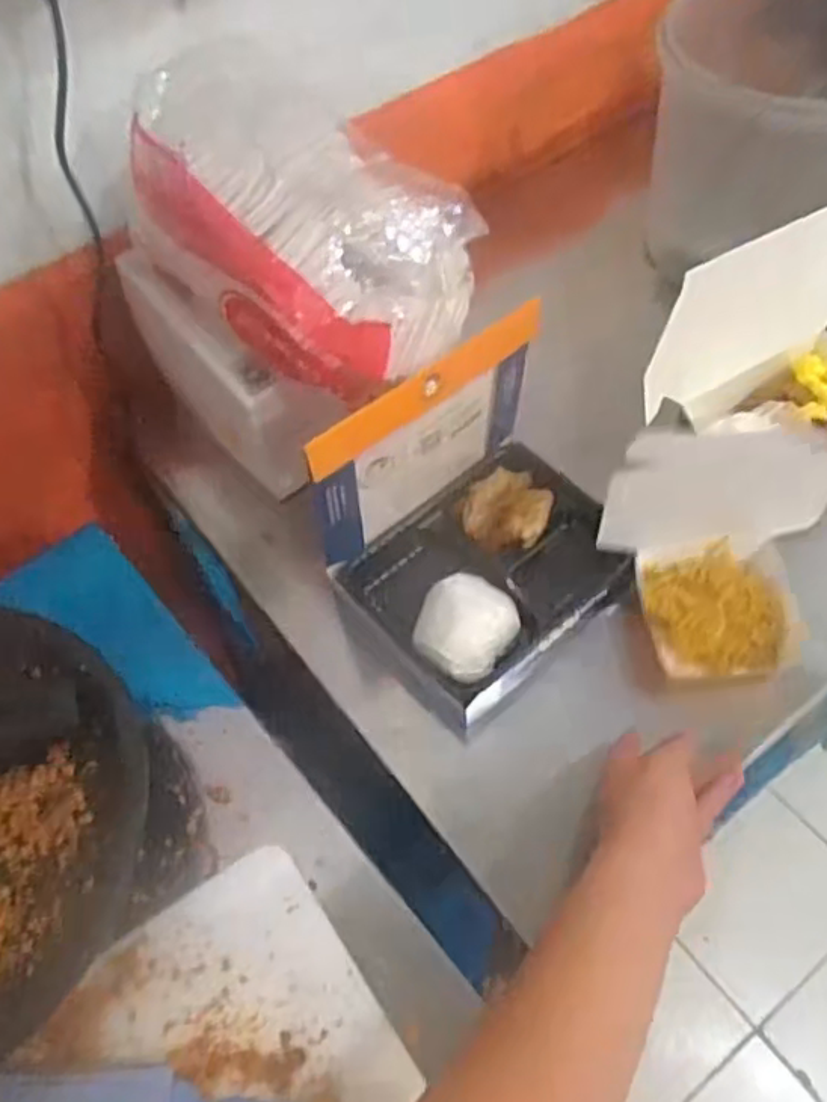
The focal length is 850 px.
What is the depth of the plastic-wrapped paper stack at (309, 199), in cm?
66.1
